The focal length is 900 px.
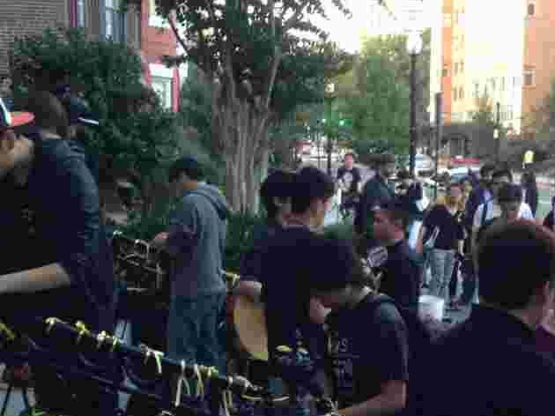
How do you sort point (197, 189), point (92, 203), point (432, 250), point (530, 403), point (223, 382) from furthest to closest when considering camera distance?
point (432, 250), point (197, 189), point (92, 203), point (223, 382), point (530, 403)

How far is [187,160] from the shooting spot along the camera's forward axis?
765 cm

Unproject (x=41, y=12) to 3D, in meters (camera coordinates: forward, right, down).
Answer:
(20.12, -5.13, -4.26)

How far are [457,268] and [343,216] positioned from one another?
22.1 ft

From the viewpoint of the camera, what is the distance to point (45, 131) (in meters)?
4.19

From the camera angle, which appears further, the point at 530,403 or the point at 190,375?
the point at 190,375

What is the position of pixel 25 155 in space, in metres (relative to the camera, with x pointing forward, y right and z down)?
(3.86, -1.05, -0.22)

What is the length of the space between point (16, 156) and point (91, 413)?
1108 mm

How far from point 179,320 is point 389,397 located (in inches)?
166

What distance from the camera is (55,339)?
10.6 ft

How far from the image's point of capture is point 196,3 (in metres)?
12.8

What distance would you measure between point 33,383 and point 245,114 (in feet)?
33.0

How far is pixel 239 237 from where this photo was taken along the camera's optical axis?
1057 centimetres

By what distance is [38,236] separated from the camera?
3874 mm

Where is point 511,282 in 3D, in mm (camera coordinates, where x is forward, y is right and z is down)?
(2439, 645, 205)

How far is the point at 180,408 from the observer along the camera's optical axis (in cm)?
292

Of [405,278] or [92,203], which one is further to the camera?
[405,278]

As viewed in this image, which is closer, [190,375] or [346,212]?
[190,375]

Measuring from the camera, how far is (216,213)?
7489mm

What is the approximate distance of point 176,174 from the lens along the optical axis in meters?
7.57

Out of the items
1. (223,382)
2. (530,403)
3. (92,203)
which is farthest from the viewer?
(92,203)

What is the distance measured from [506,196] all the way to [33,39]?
8.25m

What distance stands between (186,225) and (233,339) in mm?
1426
